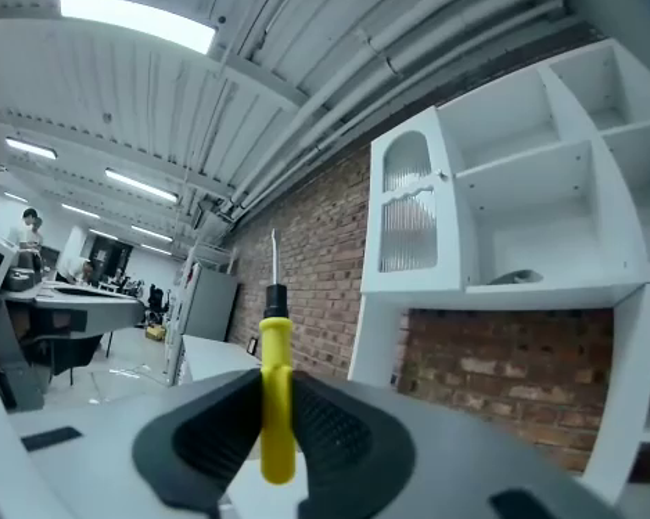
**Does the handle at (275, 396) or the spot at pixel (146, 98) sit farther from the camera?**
The spot at pixel (146, 98) is further.

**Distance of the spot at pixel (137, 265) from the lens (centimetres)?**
It's roughly 350.7 cm from the lens.

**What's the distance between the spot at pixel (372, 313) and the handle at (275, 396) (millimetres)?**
My estimate is 627 mm.

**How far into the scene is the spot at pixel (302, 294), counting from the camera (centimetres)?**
Approximately 145.7 cm.

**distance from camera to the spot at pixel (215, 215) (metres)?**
That's 2.976 m.

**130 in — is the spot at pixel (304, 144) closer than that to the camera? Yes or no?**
Yes.

